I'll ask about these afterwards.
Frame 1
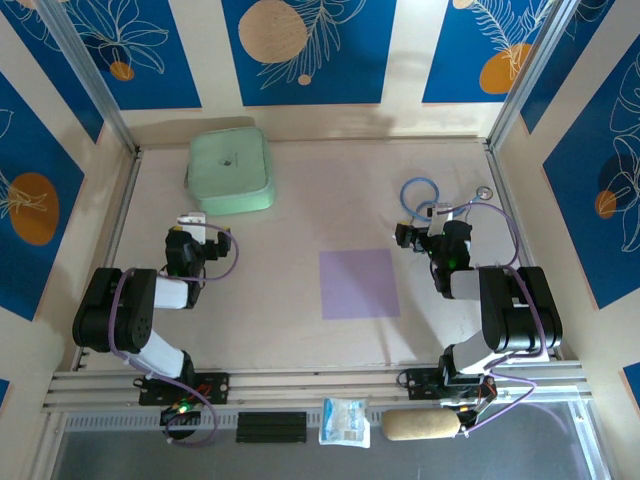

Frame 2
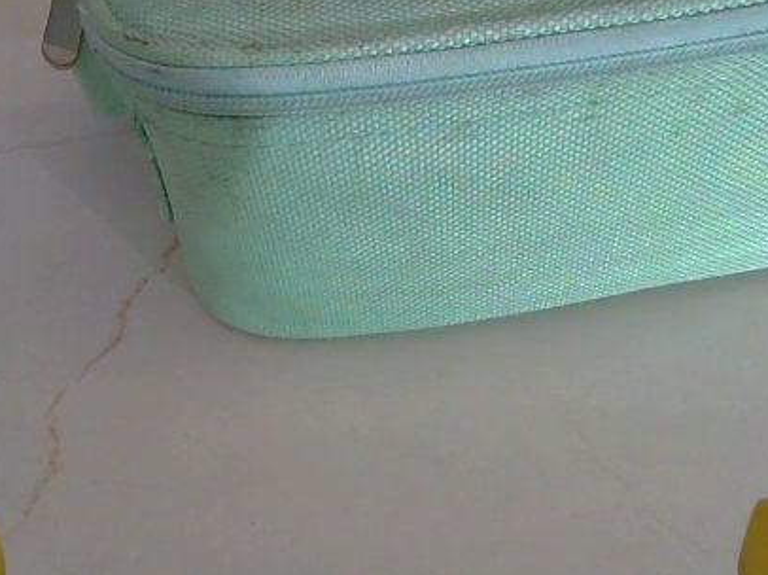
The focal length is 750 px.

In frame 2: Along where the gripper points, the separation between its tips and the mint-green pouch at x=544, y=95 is 83 millimeters.
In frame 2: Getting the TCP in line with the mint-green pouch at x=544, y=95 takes 36 millimeters right and 37 millimeters up.
